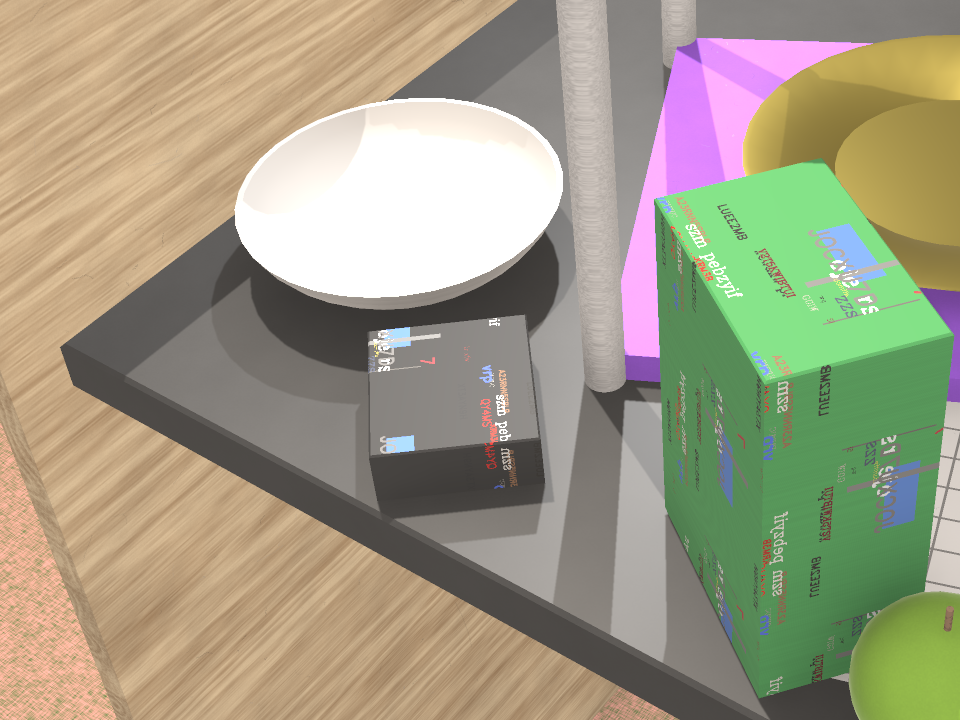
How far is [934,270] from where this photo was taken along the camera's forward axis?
75.3 centimetres

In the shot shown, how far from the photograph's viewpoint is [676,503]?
677 mm

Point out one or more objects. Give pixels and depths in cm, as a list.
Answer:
- bowl [399, 202]: 86.6 cm

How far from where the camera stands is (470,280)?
0.768 metres

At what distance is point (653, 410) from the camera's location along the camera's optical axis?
74.4cm

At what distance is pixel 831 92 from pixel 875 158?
5.1cm

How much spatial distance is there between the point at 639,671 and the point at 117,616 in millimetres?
437

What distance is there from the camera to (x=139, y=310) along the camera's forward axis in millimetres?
829

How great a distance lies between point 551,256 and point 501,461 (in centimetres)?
15.4

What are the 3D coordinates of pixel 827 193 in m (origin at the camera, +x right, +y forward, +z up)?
(0.118, 0.587, 0.057)

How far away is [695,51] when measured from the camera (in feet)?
3.029

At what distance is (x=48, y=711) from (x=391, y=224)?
994 millimetres

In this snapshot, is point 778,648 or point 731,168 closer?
point 778,648

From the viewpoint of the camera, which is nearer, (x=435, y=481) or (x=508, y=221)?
(x=435, y=481)

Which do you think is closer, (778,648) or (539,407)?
(778,648)

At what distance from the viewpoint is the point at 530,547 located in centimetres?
69.3

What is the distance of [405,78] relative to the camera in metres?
1.028

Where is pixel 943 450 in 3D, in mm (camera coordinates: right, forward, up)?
(190, 709, -37)
